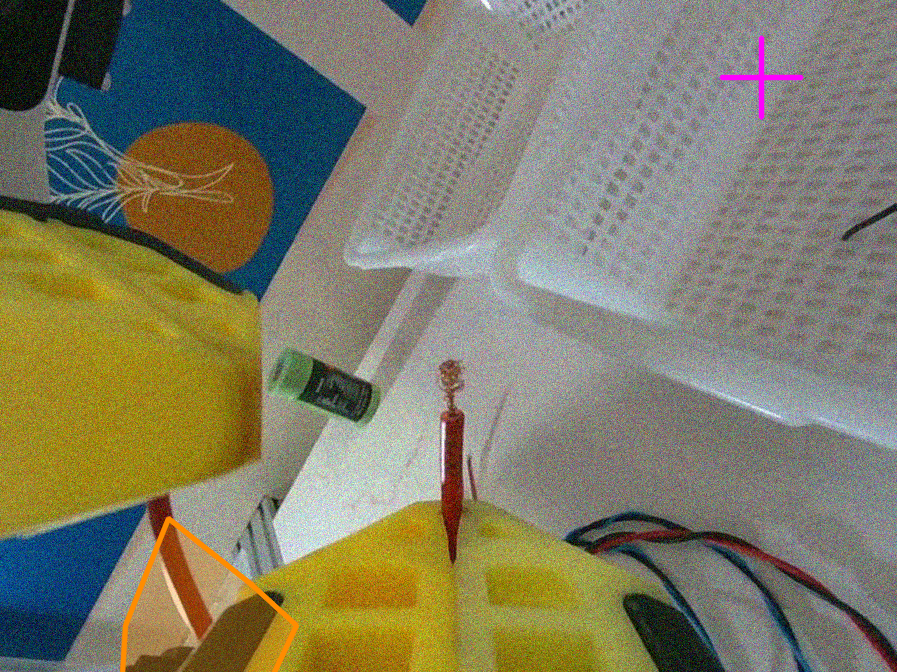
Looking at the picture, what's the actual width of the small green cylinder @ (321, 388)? around 4.6 cm
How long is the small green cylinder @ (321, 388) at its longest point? around 11.5 cm
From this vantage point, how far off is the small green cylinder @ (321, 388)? around 55.0 cm
